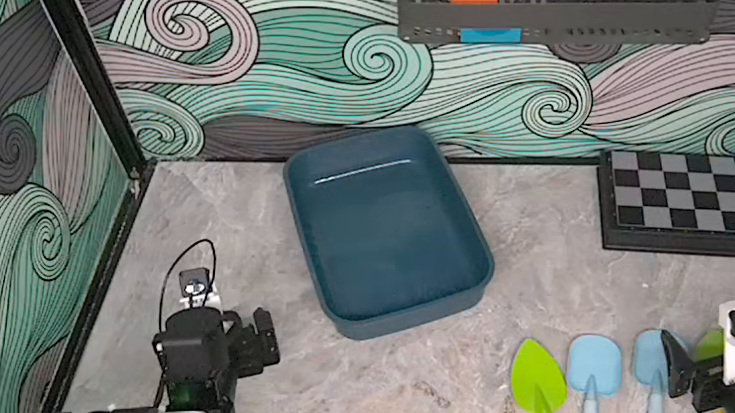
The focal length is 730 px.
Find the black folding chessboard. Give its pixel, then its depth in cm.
(703, 204), 112.5 cm
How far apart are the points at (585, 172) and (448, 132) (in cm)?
24.1
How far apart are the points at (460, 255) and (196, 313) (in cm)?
43.5
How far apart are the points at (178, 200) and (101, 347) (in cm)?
27.3
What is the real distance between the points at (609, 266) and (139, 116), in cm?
80.3
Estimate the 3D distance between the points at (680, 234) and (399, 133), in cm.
47.0
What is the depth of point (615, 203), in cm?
113.2
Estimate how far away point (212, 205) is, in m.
1.185
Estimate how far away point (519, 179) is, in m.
1.220
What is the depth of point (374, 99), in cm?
117.7
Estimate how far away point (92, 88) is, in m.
1.130
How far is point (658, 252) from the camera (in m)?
1.108
